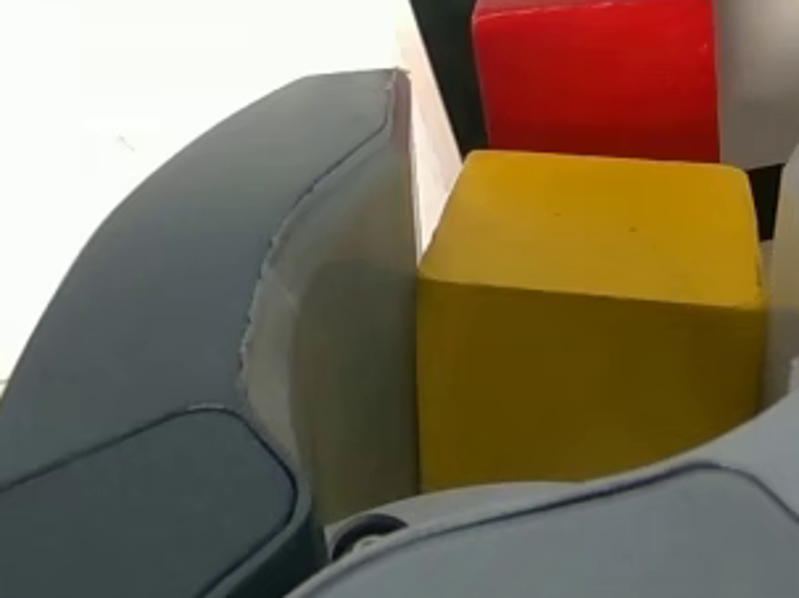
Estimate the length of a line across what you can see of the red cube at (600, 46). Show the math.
Actual span ≈ 4.1 cm
Opposite edges: (473, 46), (718, 46)
Apparent span = 718 − 473 = 245 px
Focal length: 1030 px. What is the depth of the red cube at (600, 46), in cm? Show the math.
Depth = focal length × actual span ÷ apparent span = 1030 × 4.1 ÷ 245 = 17.2 cm
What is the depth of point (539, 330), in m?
0.119
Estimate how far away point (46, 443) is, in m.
0.074
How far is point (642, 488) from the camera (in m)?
0.062
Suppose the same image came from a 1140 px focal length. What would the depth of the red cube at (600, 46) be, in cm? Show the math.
Depth = focal length × actual span ÷ apparent span = 1140 × 4.1 ÷ 245 = 19.1 cm
